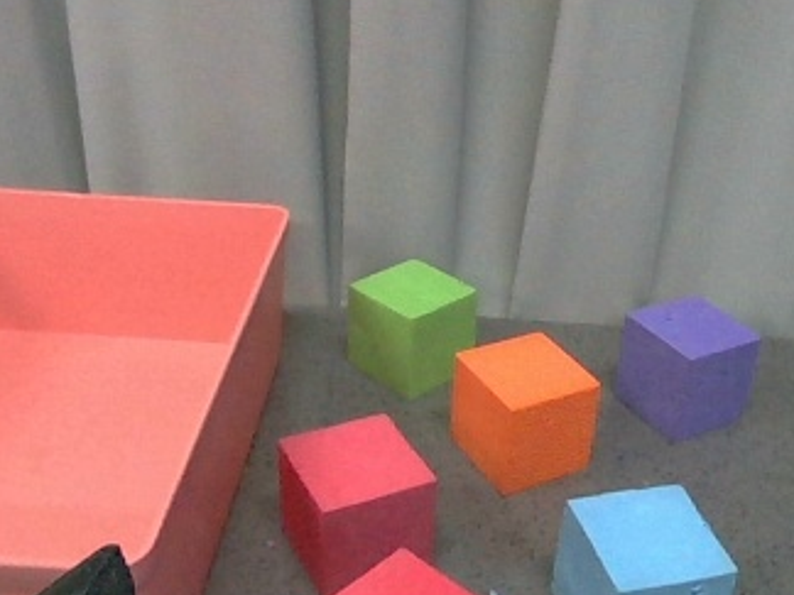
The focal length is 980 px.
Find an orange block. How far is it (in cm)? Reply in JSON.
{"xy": [525, 402], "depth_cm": 52.7}
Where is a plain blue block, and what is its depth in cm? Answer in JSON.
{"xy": [645, 574], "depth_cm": 42.2}
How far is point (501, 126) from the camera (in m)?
0.664
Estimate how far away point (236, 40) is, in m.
0.624
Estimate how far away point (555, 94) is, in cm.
61.8
